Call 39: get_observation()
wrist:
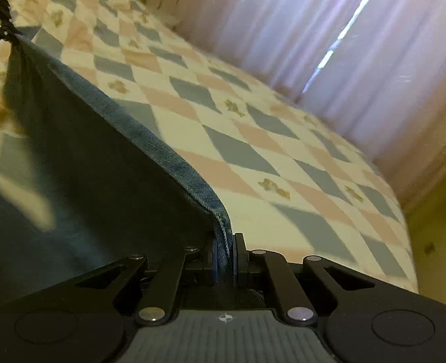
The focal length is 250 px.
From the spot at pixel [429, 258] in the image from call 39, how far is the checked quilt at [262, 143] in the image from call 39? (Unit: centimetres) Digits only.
173
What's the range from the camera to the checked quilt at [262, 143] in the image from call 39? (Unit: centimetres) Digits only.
71
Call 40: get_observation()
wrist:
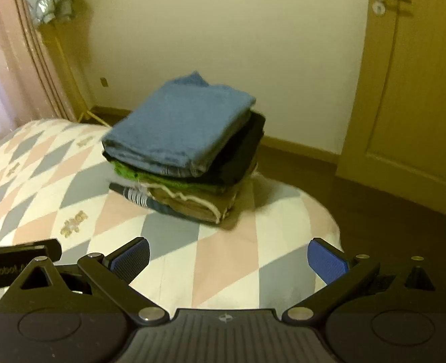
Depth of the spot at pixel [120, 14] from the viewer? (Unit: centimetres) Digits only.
137
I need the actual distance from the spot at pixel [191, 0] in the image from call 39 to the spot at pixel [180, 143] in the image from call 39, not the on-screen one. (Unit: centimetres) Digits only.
176
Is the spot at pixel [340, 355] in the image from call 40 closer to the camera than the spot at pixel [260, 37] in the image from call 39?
yep
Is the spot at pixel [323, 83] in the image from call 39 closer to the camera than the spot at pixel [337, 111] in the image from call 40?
nope
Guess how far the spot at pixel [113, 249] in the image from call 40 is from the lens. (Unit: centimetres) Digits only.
49
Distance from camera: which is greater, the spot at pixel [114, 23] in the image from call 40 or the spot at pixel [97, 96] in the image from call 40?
spot at pixel [97, 96] in the image from call 40
